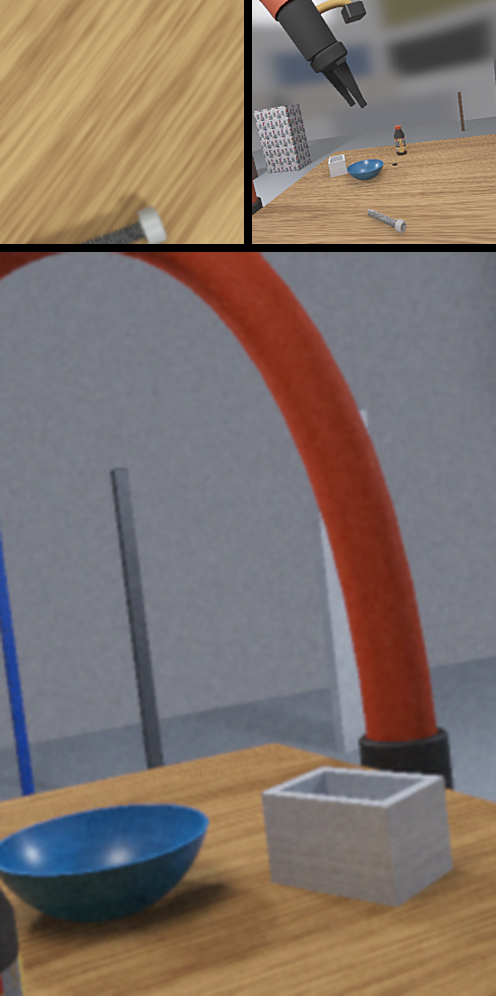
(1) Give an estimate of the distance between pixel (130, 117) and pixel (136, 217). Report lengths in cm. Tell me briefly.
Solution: distance from pixel (130, 117) to pixel (136, 217) is roughly 7.4 centimetres
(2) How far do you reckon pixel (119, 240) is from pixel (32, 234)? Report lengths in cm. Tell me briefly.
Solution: A string stretched from pixel (119, 240) to pixel (32, 234) would measure 6.5 centimetres.
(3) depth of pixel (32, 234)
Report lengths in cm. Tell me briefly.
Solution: Looking through the camera, pixel (32, 234) is about 42.2 centimetres away.
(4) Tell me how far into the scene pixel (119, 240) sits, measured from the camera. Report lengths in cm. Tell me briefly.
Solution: Seen from the camera, pixel (119, 240) lies at a depth of 40.2 centimetres.
